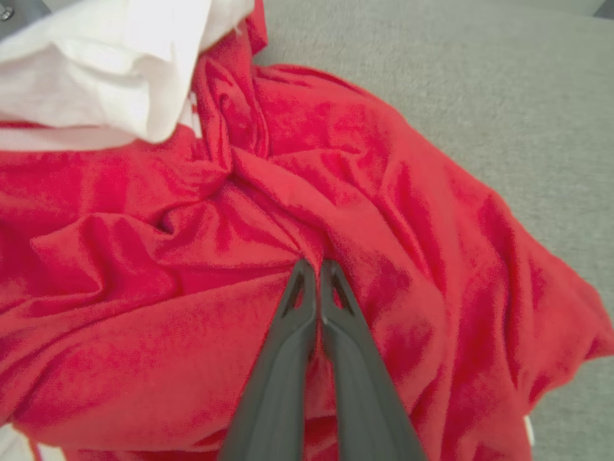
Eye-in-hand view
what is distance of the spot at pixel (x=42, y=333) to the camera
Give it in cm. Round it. 10
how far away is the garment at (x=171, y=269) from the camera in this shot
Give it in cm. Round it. 11
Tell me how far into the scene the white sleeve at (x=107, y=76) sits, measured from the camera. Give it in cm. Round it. 11
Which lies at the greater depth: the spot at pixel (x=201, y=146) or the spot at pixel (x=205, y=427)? spot at pixel (x=201, y=146)
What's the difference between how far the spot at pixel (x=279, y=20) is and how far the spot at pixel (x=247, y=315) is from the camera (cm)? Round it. 8
